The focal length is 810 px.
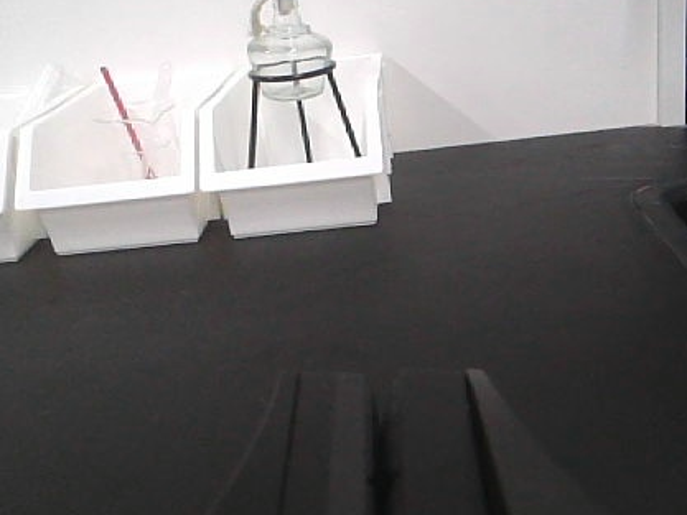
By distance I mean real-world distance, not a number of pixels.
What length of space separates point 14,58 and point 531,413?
693 mm

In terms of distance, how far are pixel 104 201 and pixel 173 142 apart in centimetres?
18.1

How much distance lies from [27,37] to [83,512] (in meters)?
0.605

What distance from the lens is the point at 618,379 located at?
45.2 cm

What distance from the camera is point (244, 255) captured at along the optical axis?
0.679 metres

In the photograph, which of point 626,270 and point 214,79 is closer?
point 626,270

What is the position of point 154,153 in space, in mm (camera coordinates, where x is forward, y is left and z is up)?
(826, 190, 105)

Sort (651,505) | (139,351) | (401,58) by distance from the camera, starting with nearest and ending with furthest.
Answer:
(651,505) → (139,351) → (401,58)

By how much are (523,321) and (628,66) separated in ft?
1.441

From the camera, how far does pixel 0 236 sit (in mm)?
725

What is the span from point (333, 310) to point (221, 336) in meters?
0.078

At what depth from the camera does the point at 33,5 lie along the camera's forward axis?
84.8 cm

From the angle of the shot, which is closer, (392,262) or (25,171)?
(392,262)

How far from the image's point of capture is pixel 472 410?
105mm

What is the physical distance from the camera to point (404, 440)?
0.100 metres

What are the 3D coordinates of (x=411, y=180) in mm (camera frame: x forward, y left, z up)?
(794, -66, 76)

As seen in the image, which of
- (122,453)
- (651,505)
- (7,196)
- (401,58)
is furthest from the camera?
(401,58)

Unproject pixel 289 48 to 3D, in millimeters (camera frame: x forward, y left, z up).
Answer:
(702, 47, 182)

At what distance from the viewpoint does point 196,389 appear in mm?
504

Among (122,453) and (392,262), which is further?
(392,262)

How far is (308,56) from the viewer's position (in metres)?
0.706

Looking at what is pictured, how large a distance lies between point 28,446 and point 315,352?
171 mm

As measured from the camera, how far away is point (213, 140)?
0.686 meters
